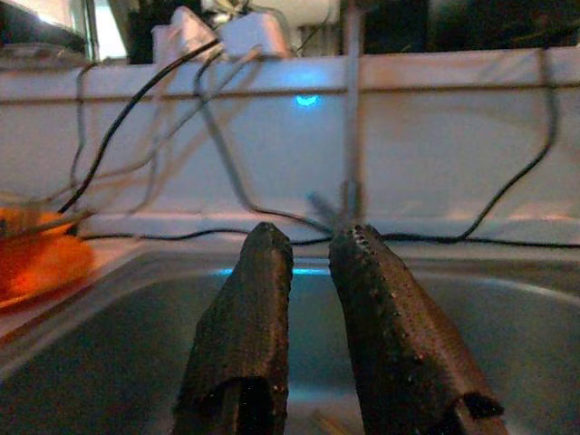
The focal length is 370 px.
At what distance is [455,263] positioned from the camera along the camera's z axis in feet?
1.328

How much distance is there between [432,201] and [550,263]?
14.1 centimetres

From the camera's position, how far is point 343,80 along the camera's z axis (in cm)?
42.0

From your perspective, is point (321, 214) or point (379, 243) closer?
point (379, 243)

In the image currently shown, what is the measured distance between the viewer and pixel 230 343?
6.1 cm

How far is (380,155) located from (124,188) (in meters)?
0.351

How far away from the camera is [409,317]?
6.4 centimetres

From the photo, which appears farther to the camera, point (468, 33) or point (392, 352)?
point (468, 33)

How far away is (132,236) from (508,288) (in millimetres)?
467

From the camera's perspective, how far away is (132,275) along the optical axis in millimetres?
399

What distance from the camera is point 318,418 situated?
1.326ft

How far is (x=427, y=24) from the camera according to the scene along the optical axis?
48.2 cm

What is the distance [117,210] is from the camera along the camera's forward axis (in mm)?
525

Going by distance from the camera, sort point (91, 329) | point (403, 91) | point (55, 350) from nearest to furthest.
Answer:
point (55, 350), point (91, 329), point (403, 91)

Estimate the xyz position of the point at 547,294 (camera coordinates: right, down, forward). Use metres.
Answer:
(0.246, 0.079, 0.342)

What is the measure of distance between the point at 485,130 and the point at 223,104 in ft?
1.040

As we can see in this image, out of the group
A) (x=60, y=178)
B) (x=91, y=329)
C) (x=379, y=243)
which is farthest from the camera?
(x=60, y=178)

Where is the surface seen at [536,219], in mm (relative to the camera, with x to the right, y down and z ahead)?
(307, 9, 448)

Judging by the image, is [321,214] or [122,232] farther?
[122,232]

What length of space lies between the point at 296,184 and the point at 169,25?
11.19 inches

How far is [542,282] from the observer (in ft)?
1.179

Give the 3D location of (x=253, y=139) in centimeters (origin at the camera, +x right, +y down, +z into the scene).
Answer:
(-4.6, -9.3, 46.0)

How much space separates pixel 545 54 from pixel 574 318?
0.274m
